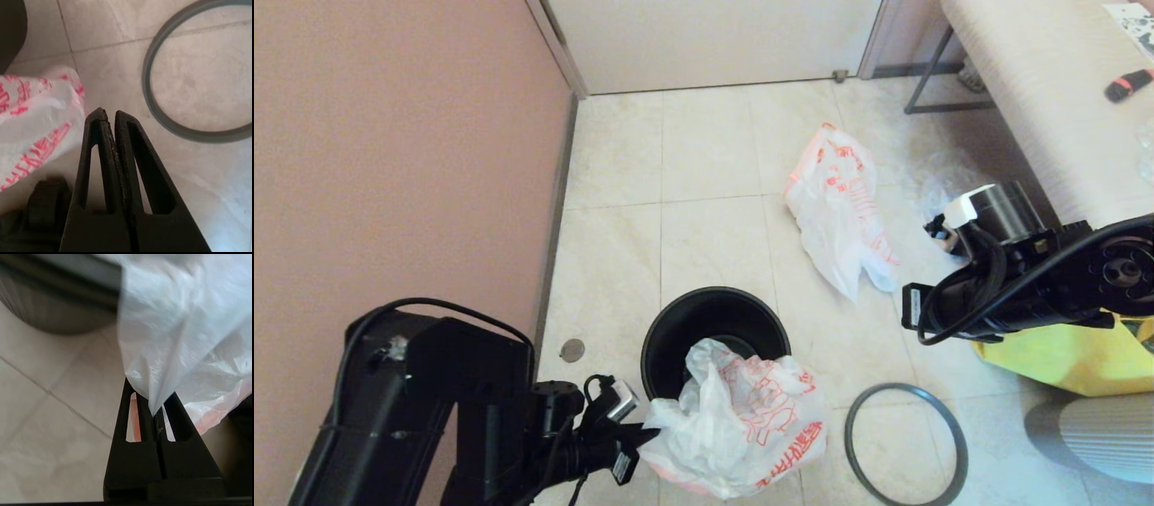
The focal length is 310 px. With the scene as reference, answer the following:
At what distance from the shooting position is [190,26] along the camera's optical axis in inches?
18.89

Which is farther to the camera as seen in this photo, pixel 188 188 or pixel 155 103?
pixel 188 188

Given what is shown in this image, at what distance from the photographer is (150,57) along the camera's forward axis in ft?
1.635

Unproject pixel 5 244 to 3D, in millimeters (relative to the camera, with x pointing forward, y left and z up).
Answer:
(496, 206, -203)

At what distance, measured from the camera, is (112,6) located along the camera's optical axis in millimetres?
466

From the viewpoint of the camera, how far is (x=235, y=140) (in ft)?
1.918

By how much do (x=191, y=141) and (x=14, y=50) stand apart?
14.14 inches

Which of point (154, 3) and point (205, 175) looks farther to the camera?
point (205, 175)

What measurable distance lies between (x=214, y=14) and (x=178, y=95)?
0.142m

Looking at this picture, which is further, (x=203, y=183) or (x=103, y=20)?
(x=203, y=183)

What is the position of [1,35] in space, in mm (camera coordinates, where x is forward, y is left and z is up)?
(367, 155, 113)

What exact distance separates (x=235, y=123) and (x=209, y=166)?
10.8 cm

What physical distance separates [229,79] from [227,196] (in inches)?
10.93

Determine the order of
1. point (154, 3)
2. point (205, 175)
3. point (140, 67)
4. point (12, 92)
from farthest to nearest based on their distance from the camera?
point (205, 175)
point (140, 67)
point (154, 3)
point (12, 92)

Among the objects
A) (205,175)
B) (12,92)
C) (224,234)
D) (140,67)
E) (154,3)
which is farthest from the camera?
(224,234)

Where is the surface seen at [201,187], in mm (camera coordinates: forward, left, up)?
(667, -158, -130)

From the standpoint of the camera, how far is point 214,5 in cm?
45.6

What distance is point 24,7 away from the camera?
18.34 inches

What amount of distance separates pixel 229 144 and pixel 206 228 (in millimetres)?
250

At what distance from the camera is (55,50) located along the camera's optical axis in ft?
1.666

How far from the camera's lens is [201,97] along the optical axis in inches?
21.56

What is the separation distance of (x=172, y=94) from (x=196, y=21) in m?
0.126

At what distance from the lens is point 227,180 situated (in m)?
0.653
